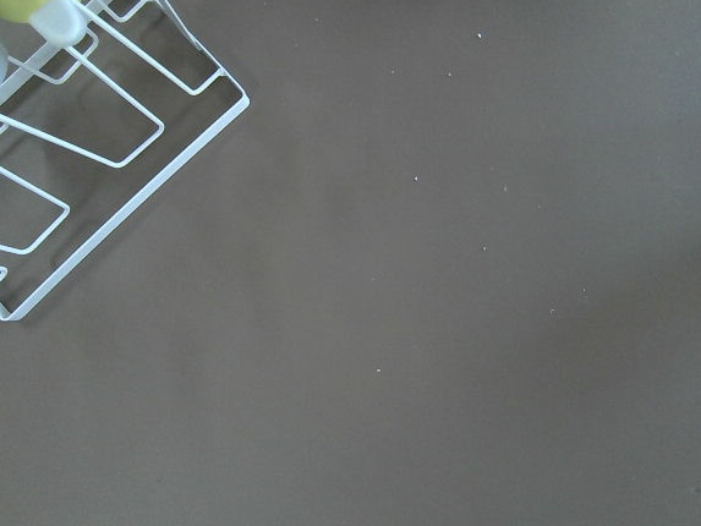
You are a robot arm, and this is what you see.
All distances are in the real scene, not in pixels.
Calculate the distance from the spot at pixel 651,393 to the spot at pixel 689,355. 3.5 cm
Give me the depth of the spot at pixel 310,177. 39.6 cm
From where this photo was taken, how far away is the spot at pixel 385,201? 39.2 cm
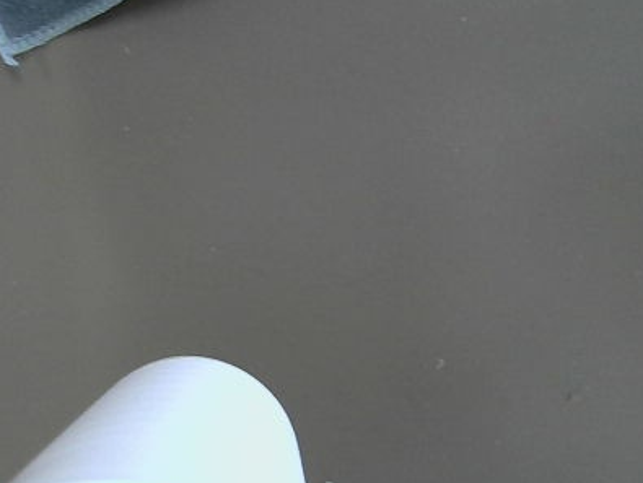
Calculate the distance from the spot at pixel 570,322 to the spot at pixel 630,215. 4.5 cm
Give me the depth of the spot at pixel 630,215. 28.6 cm
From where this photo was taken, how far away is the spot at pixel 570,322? 29.1 cm
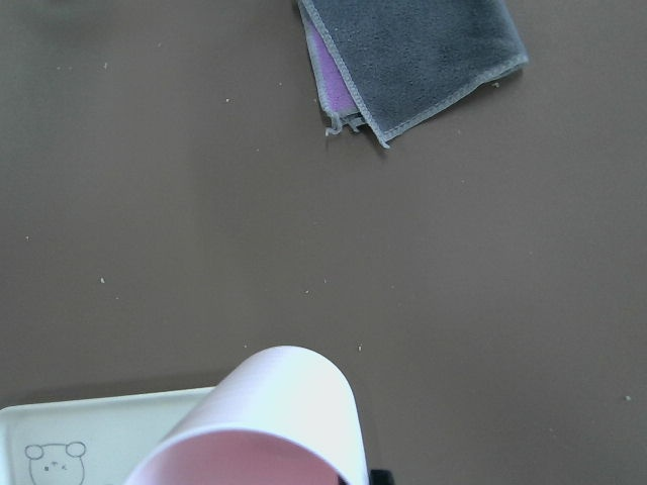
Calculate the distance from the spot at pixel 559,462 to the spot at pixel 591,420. 3.3 cm
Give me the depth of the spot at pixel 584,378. 28.6 cm
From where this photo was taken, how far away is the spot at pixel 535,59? 29.4 cm
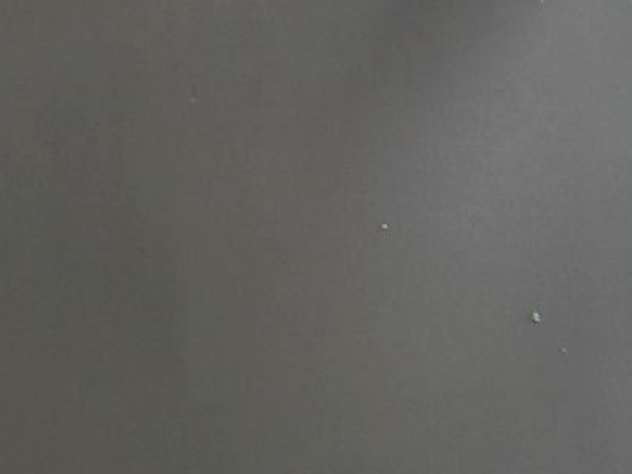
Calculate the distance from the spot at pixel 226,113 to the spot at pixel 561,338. 16.8 cm
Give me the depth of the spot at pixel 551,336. 30.8 cm
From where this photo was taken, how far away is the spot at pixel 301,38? 33.0 cm
